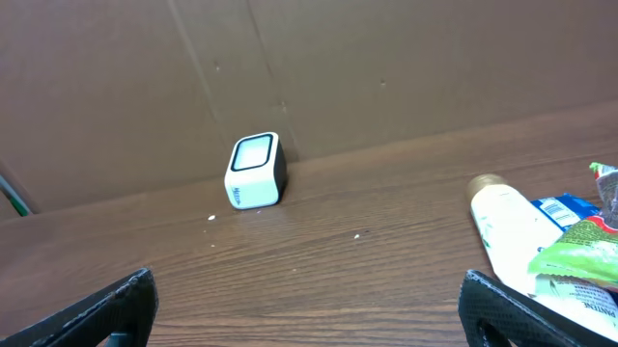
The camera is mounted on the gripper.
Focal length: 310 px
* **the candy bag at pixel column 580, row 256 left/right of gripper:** Right.
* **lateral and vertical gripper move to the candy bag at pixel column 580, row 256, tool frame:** 192 millimetres right / 73 millimetres down.
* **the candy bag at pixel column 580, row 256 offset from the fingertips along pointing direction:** 103 millimetres.
